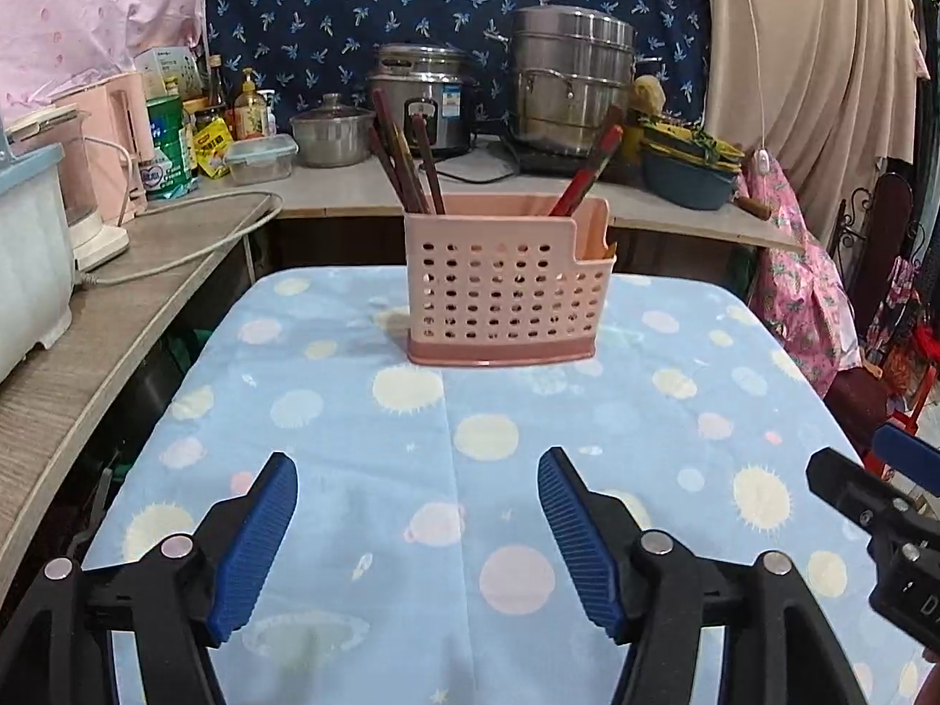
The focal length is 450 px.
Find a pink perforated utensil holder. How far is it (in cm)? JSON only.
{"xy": [508, 284], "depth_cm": 36.5}
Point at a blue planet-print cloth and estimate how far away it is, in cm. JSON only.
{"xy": [419, 657], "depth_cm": 20.1}
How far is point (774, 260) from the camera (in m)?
0.773
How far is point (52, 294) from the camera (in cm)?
30.8
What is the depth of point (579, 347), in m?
0.412
